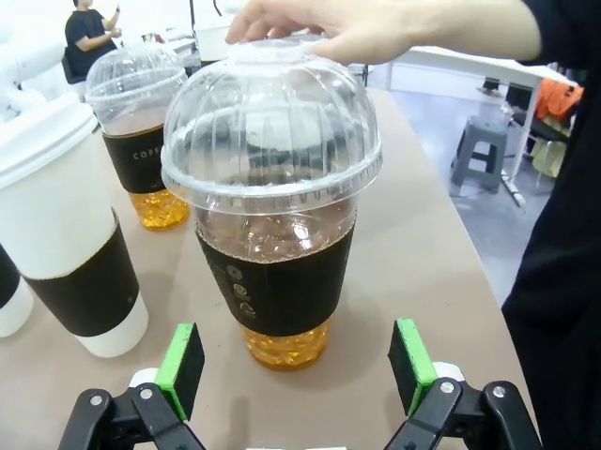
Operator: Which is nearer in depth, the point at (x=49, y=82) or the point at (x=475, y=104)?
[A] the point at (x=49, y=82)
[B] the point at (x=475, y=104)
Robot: A
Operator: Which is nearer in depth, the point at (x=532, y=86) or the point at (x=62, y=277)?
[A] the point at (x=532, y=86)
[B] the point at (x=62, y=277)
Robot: B
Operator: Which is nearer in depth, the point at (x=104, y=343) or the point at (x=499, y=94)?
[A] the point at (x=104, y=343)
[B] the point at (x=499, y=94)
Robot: A
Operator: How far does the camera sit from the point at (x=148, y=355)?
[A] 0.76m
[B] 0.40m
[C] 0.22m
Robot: C
